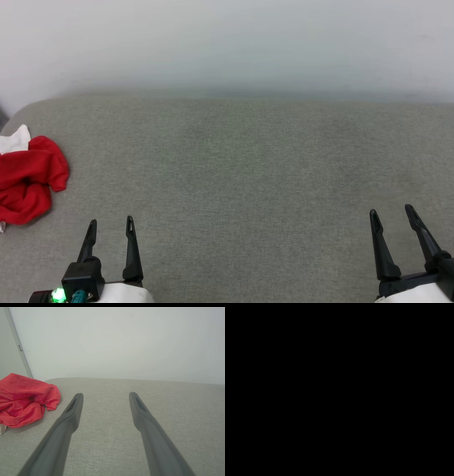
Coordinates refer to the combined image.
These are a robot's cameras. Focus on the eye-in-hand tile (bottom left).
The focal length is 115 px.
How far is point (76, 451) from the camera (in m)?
0.211
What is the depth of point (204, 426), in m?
0.249
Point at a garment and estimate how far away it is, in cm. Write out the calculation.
Pixel: (20, 400)
Edges: (9, 374), (28, 424)
Size in the image = sqrt((28 - 9)**2 + (424 - 374)**2) = 53 px
True size ~ 12.4 cm
Distance = focal length * true size / size in the image = 115 * 12.4 / 53 = 26.9 cm
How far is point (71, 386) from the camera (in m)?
0.436
